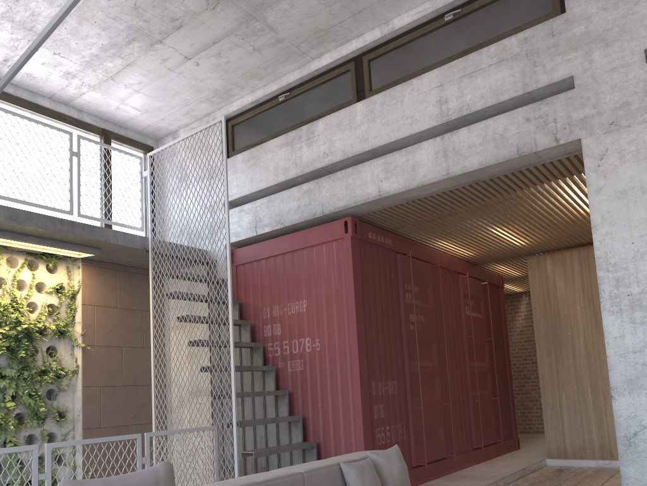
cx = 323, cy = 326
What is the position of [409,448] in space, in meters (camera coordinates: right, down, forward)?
(1.04, 1.47, 6.66)

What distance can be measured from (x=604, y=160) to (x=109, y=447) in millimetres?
6151

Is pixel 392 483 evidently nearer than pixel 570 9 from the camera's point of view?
Yes

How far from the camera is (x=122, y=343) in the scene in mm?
7153

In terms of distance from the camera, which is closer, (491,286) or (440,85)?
(440,85)

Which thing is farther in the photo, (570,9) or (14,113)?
(14,113)

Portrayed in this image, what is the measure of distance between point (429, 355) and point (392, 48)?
3.70 meters

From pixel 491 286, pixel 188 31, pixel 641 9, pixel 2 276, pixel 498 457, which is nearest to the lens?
pixel 641 9

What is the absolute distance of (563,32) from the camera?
4761 millimetres

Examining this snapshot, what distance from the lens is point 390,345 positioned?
660 centimetres

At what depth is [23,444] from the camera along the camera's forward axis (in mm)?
6220

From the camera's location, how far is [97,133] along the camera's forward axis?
294 inches

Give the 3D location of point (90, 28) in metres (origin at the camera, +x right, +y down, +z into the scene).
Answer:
(-2.40, -3.07, 5.71)

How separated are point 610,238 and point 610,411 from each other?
14.1 feet

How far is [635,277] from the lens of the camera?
432 cm

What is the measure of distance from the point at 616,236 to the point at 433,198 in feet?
6.61

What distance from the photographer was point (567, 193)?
237 inches

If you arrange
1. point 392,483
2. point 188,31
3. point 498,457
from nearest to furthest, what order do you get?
point 392,483 < point 188,31 < point 498,457

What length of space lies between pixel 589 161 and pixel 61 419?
606cm

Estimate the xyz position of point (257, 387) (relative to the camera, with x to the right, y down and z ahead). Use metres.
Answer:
(-0.80, 0.74, 6.71)

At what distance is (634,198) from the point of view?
172 inches

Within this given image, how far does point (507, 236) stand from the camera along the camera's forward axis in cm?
761

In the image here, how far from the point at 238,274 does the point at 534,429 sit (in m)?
8.29
